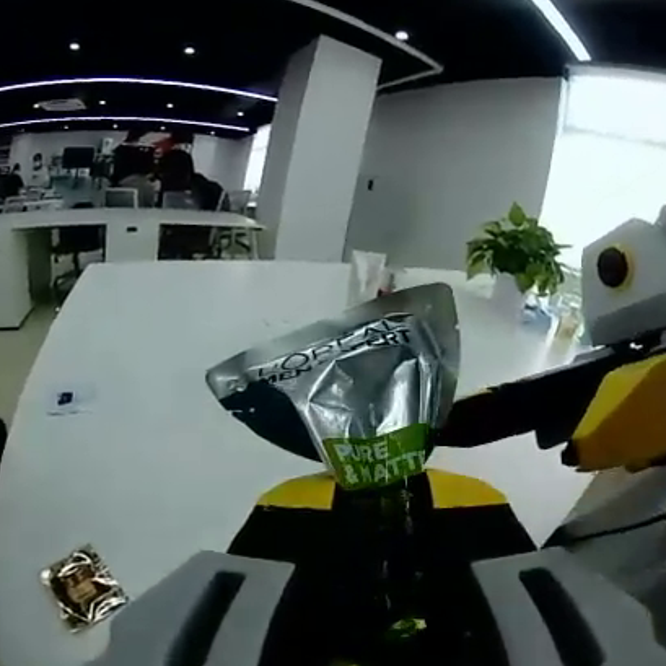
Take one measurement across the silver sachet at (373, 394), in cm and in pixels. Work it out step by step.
Physical span ≈ 7.0 cm
Edge pixels: (266, 439), (459, 359)
Span in the image = √((459 − 266)² + (439 − 359)²) = 209 px
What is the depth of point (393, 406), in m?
0.10
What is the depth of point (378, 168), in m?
3.67
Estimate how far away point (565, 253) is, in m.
2.29
